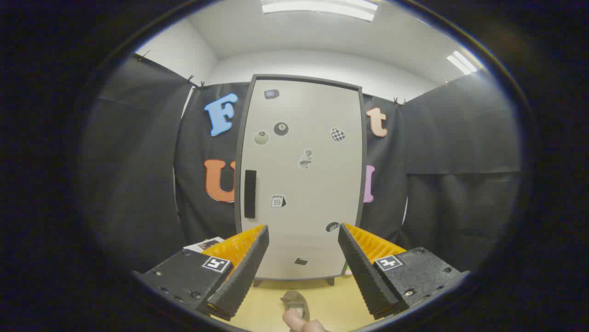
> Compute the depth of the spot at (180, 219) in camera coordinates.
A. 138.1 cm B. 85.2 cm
B
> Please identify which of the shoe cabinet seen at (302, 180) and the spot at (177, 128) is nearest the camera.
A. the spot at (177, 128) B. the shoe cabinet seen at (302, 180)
B
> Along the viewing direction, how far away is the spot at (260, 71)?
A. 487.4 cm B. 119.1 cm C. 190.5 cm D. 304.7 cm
B
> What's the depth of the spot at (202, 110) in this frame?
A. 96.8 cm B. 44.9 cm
A
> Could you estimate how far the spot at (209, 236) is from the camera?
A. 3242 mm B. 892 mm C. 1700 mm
B
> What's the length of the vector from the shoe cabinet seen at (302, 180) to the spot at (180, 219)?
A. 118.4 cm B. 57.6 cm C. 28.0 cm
A
